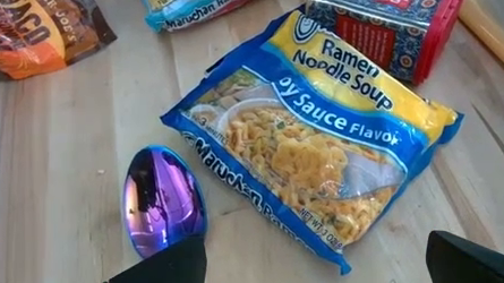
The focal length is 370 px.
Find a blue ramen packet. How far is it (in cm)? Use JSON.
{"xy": [310, 147], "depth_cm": 18.5}
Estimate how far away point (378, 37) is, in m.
0.219
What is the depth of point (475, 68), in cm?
24.1
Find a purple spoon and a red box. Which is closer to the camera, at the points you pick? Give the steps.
Purple spoon: pixel (167, 198), depth ≈ 18.6 cm
Red box: pixel (385, 22), depth ≈ 20.7 cm
Compare the depths: 18.6 < 20.7
Answer: purple spoon
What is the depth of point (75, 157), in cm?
23.2
